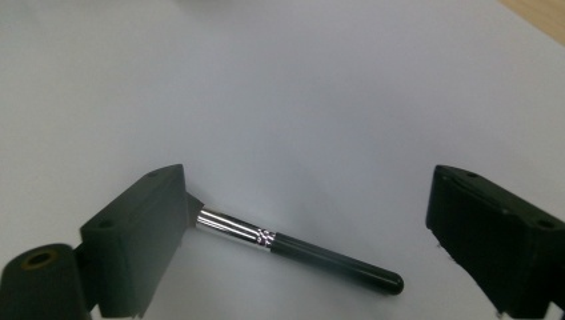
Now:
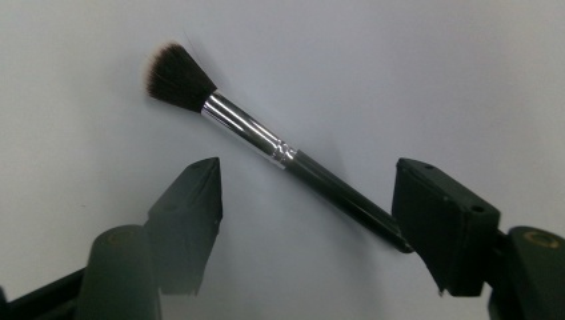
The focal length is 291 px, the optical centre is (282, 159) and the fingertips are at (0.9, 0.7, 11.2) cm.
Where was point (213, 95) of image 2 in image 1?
[203, 210]
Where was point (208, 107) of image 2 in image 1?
[200, 219]
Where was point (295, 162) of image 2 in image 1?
[276, 241]
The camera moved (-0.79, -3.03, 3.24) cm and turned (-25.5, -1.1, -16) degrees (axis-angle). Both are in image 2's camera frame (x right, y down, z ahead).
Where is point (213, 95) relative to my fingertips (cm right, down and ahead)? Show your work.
Same point in image 1: (203, 210)
Lens distortion: small
With the camera's turn undone = (203, 210) rotated by (25.5, 1.1, 16) degrees = (213, 55)
Parallax in y = 55 - 95 = -40 px
Pixels from centre = 55 - 159 = -104 px
Depth = (focal length × move down - pixels from centre × move ahead) / parallax = (291 × (-3.03) - (-104) × 3.24) / (-40) = (-881.73 - (-336.96)) / (-40) = -544.77 / (-40) = 13.6 cm
Right of the camera = (x - centre x) × depth / focal length = (213 - 282) × 13.6 / 291 = -3.2 cm
Down from the camera = (y - centre y) × depth / focal length = (95 - 159) × 13.6 / 291 = -3.0 cm
From the fingertips = (right, down, depth) - fingertips = (-3.2, -3.0, 13.6) - (0.9, 0.7, 11.2) = (-4.1, -3.7, 2.4) cm
Between the fingers? no
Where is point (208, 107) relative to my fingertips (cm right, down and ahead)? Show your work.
Same point in image 1: (200, 219)
Lens distortion: small
With the camera's turn undone = (200, 219) rotated by (25.5, 1.1, 16) degrees = (209, 64)
Parallax in y = 64 - 107 = -43 px
Pixels from centre = 64 - 159 = -95 px
Depth = (focal length × move down - pixels from centre × move ahead) / parallax = (291 × (-3.03) - (-95) × 3.24) / (-43) = (-881.73 - (-307.8)) / (-43) = -573.93 / (-43) = 13.3 cm
Right of the camera = (x - centre x) × depth / focal length = (208 - 282) × 13.3 / 291 = -3.4 cm
Down from the camera = (y - centre y) × depth / focal length = (107 - 159) × 13.3 / 291 = -2.4 cm
From the fingertips = (right, down, depth) - fingertips = (-3.4, -2.4, 13.3) - (0.9, 0.7, 11.2) = (-4.3, -3.1, 2.1) cm
Between the fingers? no
